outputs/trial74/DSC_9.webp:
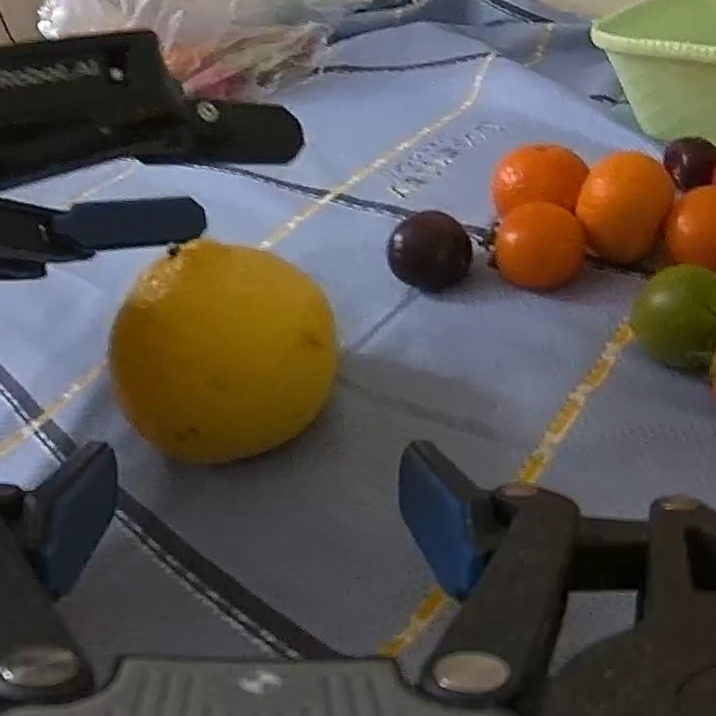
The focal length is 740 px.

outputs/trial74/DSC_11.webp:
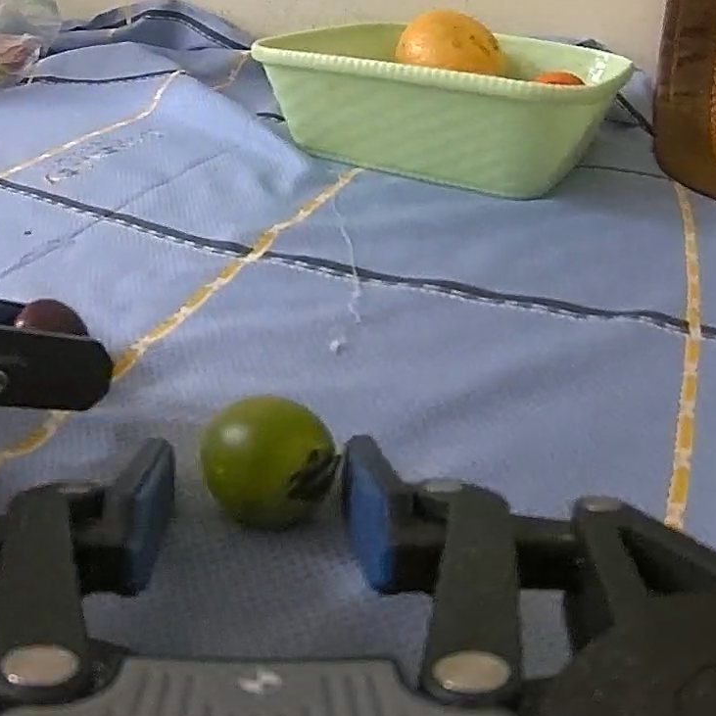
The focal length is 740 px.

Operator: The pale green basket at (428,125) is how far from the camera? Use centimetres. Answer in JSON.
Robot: {"value_cm": 30.7}
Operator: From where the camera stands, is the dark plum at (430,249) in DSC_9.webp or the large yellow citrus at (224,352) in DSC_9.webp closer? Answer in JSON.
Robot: {"value": "large yellow citrus"}
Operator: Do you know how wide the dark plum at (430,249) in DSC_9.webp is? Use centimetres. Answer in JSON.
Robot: {"value_cm": 3.0}
